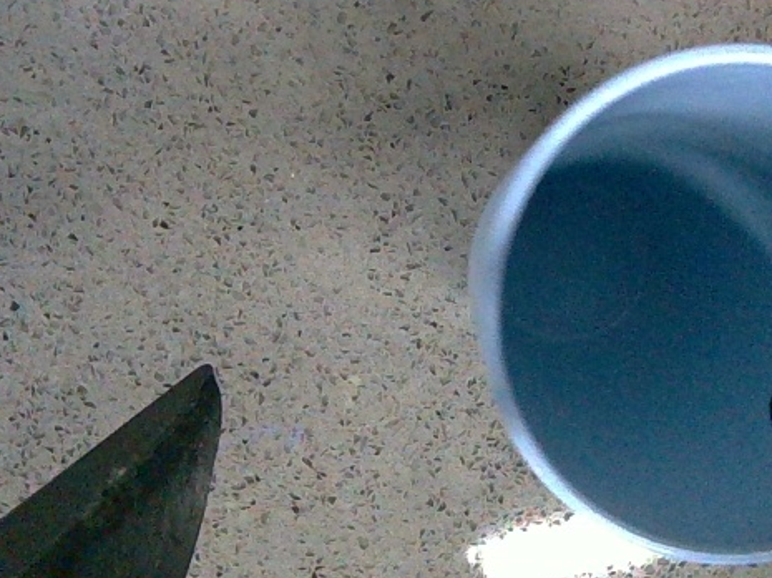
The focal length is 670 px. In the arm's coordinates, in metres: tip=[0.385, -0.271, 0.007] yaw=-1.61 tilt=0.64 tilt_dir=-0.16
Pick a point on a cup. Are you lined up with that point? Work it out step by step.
Cup: pixel (739, 211)
Going straight down, the gripper lands at: (485, 390)
Offset right in the image ~ 0.066 m
Offset up in the image ~ 0.038 m
Image right, in the arm's axes = (cos(yaw), sin(yaw)) = (cos(-1.61), sin(-1.61)) = (-0.039, -0.999)
Image up, in the arm's axes = (-sin(yaw), cos(yaw)) = (0.999, -0.039)
Move = offset right * image right + offset up * image up = 0.066 * (-0.039, -0.999) + 0.038 * (0.999, -0.039) = (0.035, -0.067) m
Target = tip + move = (0.385, -0.271) + (0.035, -0.067) = (0.420, -0.338) m
Length of the move = sqrt(0.035**2 + (-0.067)**2) = 0.076 m
Lined up (within 0.02 m)? 0.076 >= 0.02, so no
